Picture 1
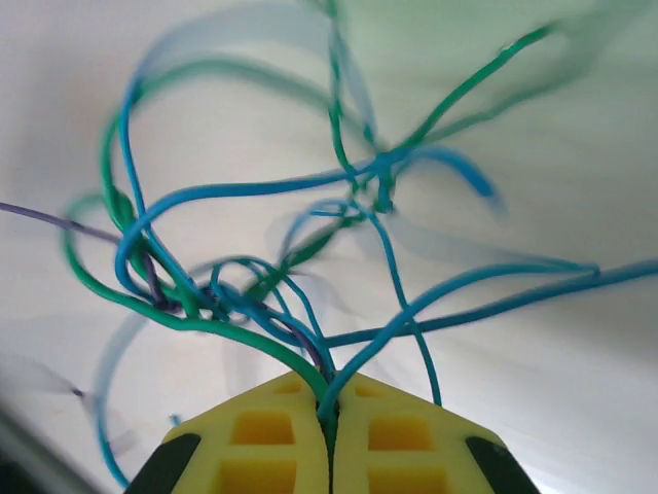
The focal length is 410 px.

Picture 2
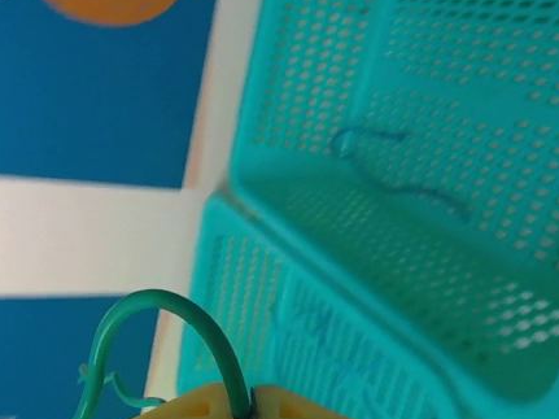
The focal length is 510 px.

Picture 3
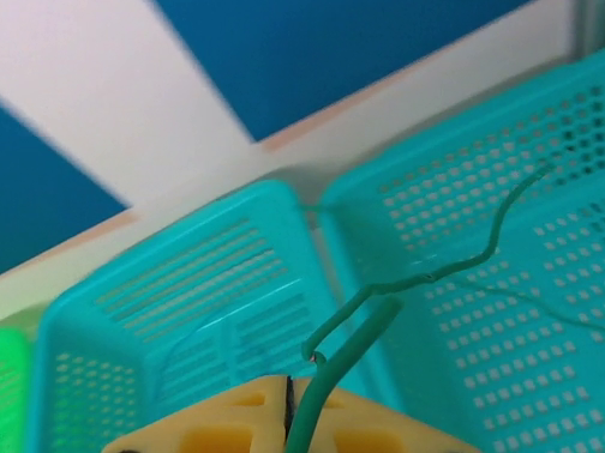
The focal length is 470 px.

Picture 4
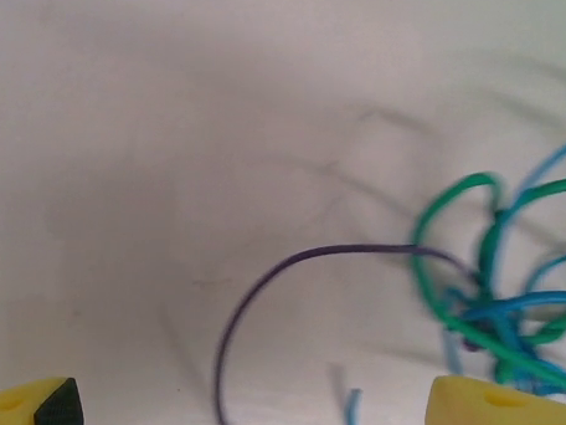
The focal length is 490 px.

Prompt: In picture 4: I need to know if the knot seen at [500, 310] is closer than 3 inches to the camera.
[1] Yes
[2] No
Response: 2

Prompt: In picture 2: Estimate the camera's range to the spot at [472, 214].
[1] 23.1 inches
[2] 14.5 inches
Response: 2

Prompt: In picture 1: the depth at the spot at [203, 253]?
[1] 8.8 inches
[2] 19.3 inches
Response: 1

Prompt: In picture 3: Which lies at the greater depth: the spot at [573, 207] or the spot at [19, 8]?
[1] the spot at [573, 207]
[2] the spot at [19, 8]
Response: 1

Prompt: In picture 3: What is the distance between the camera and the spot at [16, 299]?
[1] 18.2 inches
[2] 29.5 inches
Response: 1

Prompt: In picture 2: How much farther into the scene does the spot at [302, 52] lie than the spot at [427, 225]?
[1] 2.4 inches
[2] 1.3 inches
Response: 1

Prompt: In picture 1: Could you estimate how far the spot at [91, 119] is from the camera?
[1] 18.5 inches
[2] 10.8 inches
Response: 2

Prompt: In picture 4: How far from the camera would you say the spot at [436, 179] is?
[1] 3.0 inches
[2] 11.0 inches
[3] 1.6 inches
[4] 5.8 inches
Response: 4

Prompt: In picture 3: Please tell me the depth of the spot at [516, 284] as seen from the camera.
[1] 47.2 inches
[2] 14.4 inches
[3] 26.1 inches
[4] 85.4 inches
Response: 2

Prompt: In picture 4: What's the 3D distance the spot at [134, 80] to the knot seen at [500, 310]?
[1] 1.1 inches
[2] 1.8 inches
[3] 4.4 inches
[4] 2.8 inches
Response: 3

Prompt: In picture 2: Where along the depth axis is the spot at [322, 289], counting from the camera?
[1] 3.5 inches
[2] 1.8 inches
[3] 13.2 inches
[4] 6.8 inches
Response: 3

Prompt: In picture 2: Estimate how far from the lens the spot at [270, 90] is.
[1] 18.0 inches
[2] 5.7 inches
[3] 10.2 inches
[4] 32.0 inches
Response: 1

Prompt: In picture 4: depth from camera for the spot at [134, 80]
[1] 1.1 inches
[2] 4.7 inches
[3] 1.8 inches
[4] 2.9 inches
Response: 2

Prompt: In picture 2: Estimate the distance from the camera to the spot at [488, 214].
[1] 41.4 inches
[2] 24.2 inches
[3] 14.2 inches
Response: 3

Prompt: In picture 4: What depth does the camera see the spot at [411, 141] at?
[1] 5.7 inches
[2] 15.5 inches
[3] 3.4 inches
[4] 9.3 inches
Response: 1

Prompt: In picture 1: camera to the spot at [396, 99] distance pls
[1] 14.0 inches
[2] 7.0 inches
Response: 2

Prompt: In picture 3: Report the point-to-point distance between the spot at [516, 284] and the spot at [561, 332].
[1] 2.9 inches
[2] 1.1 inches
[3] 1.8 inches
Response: 3

